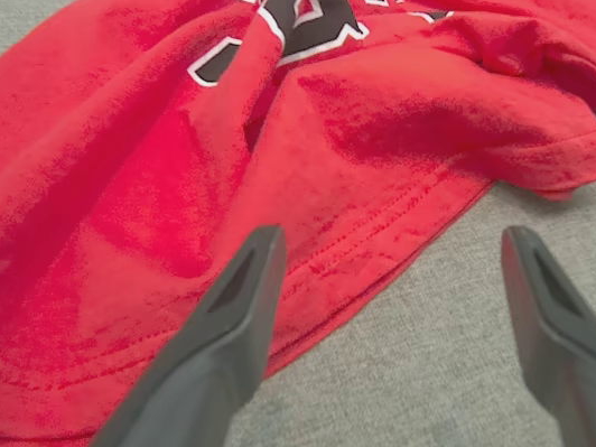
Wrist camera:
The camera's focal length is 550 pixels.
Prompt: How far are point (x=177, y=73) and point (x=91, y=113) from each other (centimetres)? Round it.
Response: about 5 centimetres

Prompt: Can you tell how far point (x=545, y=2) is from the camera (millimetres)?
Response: about 280 millimetres

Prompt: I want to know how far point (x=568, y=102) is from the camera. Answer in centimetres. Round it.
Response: about 19 centimetres

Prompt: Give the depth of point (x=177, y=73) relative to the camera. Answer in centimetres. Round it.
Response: about 21 centimetres

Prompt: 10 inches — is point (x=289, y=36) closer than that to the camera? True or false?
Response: true

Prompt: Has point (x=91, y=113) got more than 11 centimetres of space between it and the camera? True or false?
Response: true

